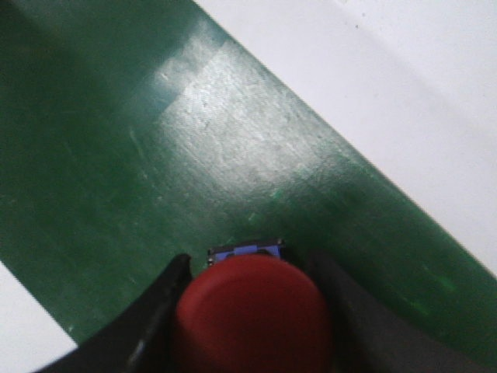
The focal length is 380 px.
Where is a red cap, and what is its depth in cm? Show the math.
Pixel: (256, 311)
Edges: (175, 313), (328, 313)
Span in the image = 328 - 175 = 153 px
True span ≈ 3.4 cm
Depth = focal length × true span / span in the image = 380 × 3.4 / 153 = 8.4 cm
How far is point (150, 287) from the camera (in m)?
0.092
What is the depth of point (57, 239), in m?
0.171
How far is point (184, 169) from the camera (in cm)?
16.7
